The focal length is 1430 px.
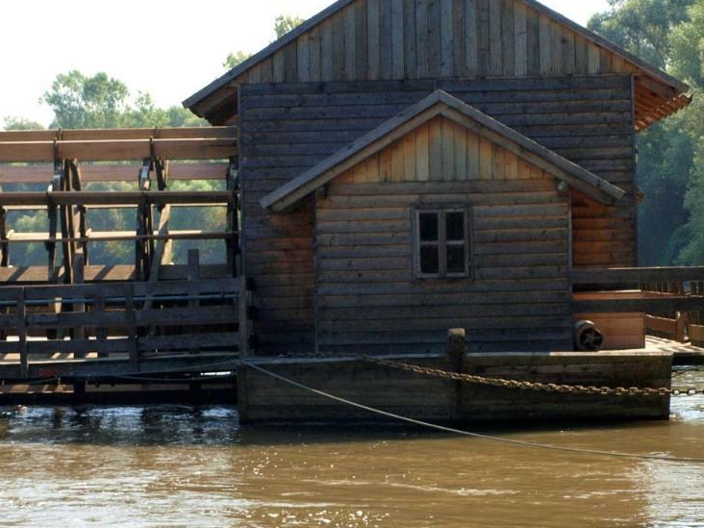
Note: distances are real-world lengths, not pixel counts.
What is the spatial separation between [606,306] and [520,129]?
11.2 feet

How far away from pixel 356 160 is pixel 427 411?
3.57 meters

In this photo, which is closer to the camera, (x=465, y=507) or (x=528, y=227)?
(x=465, y=507)

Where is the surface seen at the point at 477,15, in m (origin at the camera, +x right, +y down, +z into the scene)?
(1.89, -3.75, 21.88)

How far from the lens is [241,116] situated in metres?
21.8

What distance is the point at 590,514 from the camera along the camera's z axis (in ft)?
44.6

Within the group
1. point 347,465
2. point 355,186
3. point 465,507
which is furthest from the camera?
point 355,186

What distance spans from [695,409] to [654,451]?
4.54 metres

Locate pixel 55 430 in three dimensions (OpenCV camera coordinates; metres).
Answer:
(-4.21, 2.36, 20.14)

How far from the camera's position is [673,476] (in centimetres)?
1556

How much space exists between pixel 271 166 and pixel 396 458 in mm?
6444

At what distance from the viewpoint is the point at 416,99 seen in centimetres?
2183

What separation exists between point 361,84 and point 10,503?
965cm

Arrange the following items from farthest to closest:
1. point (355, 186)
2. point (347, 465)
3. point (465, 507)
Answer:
1. point (355, 186)
2. point (347, 465)
3. point (465, 507)

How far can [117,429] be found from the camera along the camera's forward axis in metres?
20.2

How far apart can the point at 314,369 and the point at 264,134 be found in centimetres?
445

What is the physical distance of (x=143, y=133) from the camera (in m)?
27.1

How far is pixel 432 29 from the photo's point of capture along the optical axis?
21.9 meters

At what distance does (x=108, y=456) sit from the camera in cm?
1761

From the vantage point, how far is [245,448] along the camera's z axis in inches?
703

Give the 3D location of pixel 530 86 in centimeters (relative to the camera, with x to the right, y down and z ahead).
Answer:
(268, -268, 2189)

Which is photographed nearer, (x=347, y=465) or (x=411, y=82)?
(x=347, y=465)
